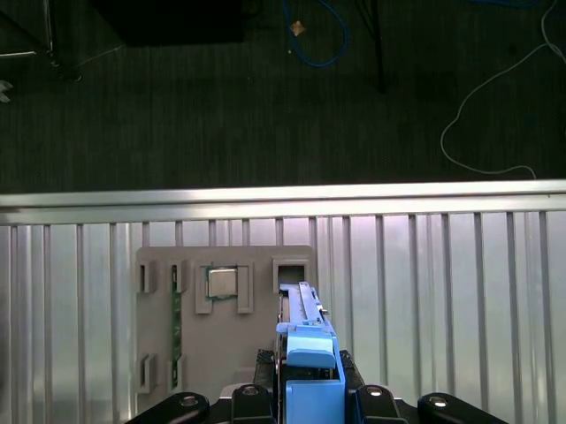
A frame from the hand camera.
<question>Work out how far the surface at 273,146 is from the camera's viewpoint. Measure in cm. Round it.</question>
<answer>123 centimetres</answer>
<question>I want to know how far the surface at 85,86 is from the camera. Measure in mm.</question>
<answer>1236 millimetres</answer>
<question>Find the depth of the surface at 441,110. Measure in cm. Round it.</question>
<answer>126 centimetres</answer>
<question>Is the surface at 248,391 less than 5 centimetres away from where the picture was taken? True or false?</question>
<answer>False</answer>
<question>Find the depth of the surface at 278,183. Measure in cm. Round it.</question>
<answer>123 centimetres</answer>
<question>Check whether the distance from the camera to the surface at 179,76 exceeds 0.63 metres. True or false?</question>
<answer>True</answer>
